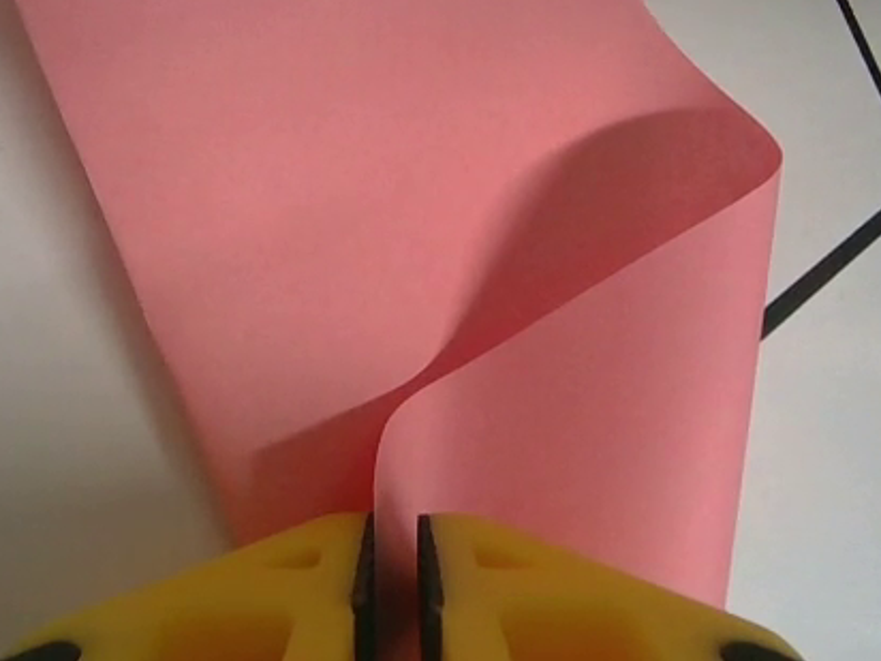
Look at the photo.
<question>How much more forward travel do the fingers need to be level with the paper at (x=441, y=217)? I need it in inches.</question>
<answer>1.2</answer>
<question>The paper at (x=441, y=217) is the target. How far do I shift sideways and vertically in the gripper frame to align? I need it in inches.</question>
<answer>right by 0.2 / up by 1.1</answer>
